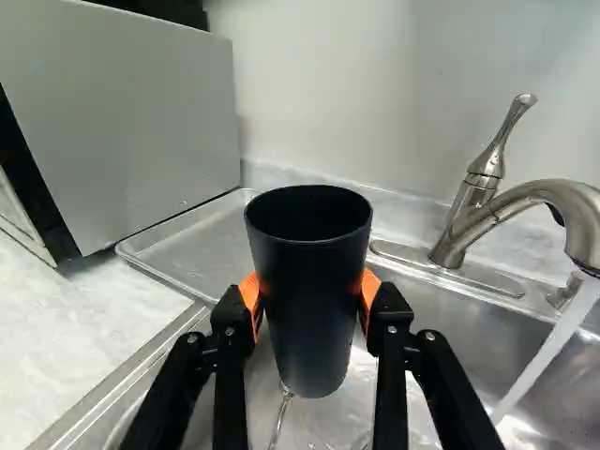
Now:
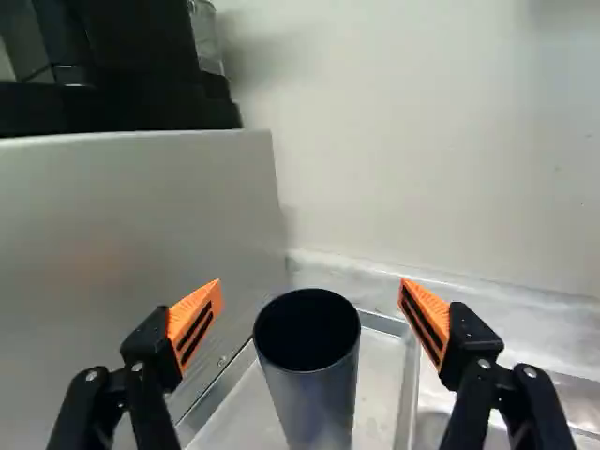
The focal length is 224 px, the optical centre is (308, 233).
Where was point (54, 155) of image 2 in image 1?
[92, 13]
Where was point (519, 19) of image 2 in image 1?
out of view
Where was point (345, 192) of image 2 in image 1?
[288, 106]
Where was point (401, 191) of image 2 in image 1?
[326, 108]
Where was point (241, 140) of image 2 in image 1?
[206, 39]
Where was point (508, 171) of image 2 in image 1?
[390, 98]
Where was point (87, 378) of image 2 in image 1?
on the gripper
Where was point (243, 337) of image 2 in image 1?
[199, 196]
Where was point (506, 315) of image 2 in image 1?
[380, 204]
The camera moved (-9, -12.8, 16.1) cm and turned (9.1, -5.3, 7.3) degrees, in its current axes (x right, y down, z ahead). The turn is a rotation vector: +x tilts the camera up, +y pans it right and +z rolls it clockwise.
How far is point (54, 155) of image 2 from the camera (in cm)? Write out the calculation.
Same point in image 1: (92, 13)
Lens distortion: too large to triangulate
Depth by eye ≈ 13.5 cm
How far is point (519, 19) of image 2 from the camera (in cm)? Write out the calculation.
Same point in image 1: out of view, so can't triangulate
Depth by eye ≈ 22.8 cm
